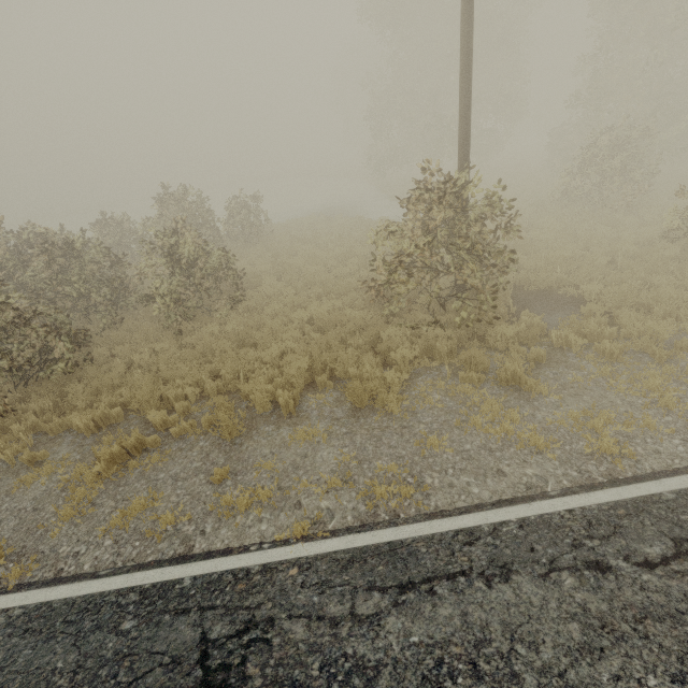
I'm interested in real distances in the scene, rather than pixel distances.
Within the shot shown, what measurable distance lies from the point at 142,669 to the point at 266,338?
21.1 feet

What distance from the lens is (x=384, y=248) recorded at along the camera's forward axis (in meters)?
14.4

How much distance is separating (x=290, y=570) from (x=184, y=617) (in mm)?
1183

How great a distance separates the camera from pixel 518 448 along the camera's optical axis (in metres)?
5.16

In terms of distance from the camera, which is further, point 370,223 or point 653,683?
point 370,223

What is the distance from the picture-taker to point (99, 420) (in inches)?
273

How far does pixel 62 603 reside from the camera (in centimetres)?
403

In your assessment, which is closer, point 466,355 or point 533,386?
point 533,386

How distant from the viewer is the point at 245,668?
324cm

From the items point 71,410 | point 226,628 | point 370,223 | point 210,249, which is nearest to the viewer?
point 226,628

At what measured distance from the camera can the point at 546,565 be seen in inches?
143

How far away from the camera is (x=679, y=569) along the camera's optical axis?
3432 mm

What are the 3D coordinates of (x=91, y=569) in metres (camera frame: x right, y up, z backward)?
(-3.28, -2.93, -4.47)

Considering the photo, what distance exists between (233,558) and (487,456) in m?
3.74

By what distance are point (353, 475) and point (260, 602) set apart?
6.47 feet

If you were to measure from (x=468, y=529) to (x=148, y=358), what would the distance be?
846 cm

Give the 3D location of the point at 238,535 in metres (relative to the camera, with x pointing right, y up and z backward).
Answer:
(-1.41, -2.56, -4.58)

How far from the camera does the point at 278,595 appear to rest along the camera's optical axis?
12.4 feet

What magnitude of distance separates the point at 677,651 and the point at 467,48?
30.8 feet

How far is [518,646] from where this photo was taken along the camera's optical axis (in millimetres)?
3094

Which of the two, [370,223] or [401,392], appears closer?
[401,392]

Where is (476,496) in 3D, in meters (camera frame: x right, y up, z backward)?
(1.77, -2.03, -4.59)

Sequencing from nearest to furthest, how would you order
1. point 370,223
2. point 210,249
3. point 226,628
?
point 226,628 < point 210,249 < point 370,223
